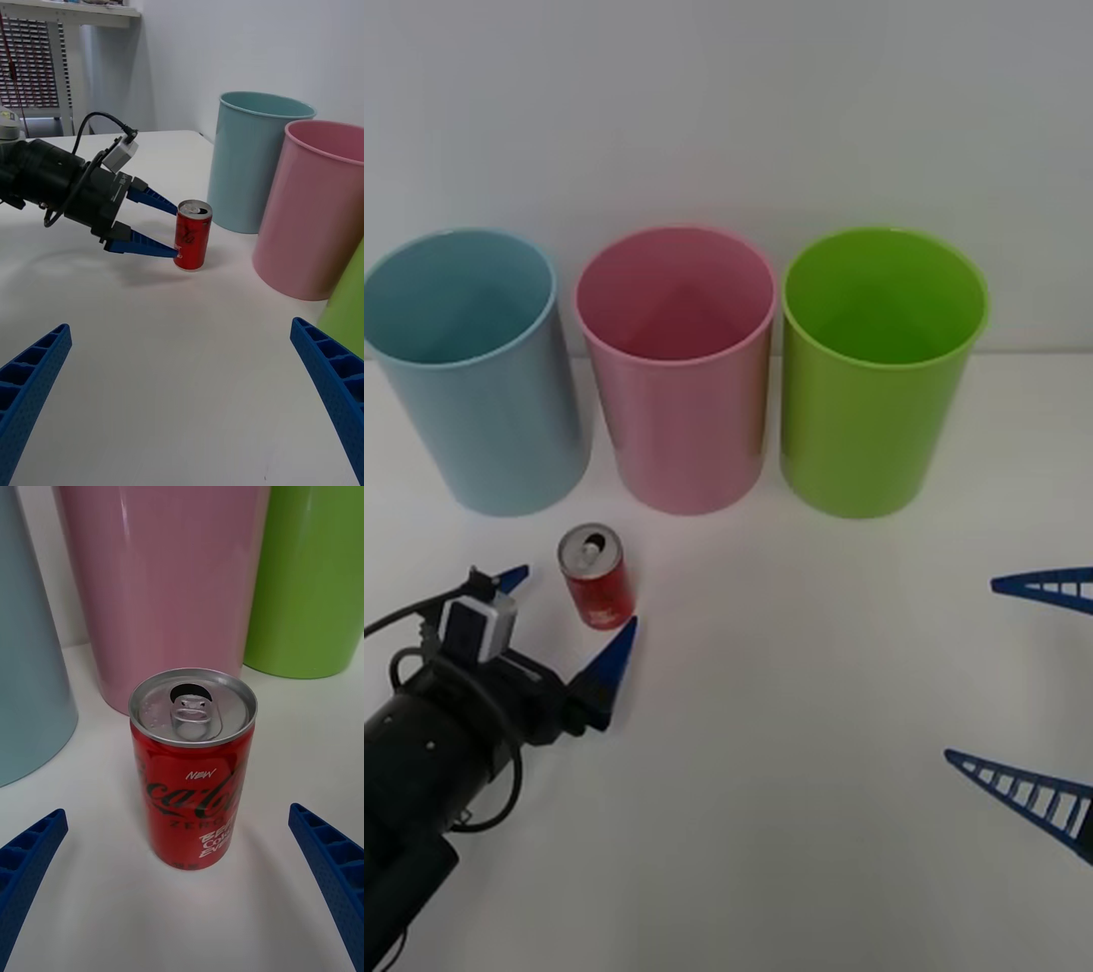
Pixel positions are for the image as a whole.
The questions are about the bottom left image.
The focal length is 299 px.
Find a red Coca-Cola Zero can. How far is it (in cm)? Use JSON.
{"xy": [192, 769], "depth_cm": 10.9}
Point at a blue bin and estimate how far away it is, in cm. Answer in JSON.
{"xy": [27, 646], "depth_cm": 18.5}
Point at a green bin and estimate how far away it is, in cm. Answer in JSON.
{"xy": [311, 576], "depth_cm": 25.4}
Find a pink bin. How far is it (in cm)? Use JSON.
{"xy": [158, 584], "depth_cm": 19.1}
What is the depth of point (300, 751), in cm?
23.9
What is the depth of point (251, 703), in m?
0.120
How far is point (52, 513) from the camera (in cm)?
31.0
